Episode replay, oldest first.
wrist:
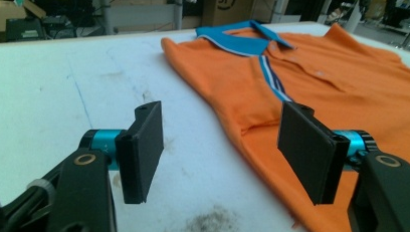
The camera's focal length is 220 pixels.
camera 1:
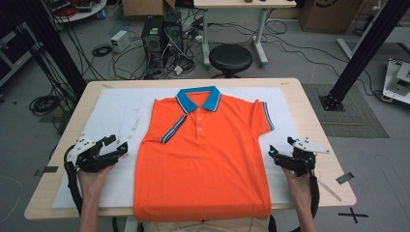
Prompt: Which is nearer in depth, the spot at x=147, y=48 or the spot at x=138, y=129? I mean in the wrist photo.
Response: The spot at x=138, y=129

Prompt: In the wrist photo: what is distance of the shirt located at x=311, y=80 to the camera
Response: 30.3 centimeters

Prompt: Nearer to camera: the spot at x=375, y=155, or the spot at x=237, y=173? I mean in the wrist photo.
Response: The spot at x=375, y=155

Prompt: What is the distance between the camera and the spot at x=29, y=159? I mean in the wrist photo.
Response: 15.1 centimeters

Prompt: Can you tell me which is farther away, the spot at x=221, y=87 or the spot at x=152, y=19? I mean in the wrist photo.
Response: The spot at x=152, y=19

